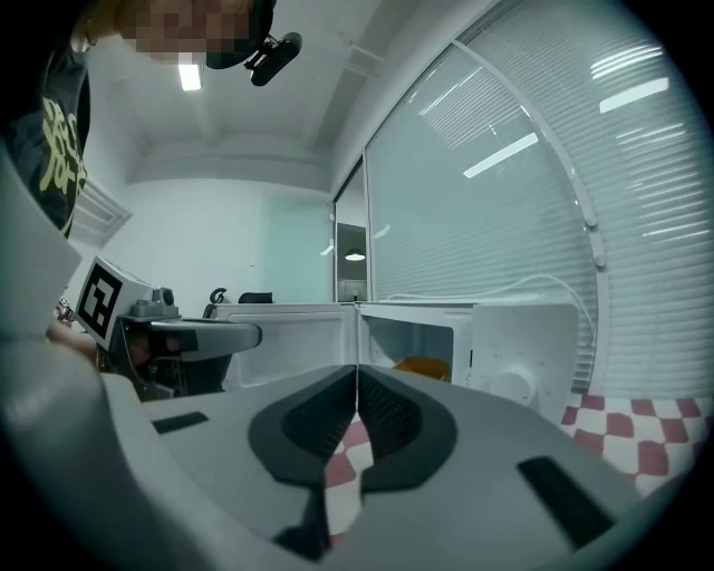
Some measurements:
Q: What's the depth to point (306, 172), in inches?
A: Seen from the camera, point (306, 172) lies at a depth of 79.1 inches.
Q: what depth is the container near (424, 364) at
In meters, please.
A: Along the camera's viewing axis, the container near (424, 364) is 0.393 meters out.
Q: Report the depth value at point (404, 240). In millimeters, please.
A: From the lens, point (404, 240) is about 853 millimeters away.
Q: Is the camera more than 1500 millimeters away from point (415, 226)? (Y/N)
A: N
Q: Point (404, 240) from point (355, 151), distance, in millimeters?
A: From point (404, 240) to point (355, 151) it is 1262 millimeters.
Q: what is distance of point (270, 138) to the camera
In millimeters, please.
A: Seen from the camera, point (270, 138) lies at a depth of 1847 millimeters.
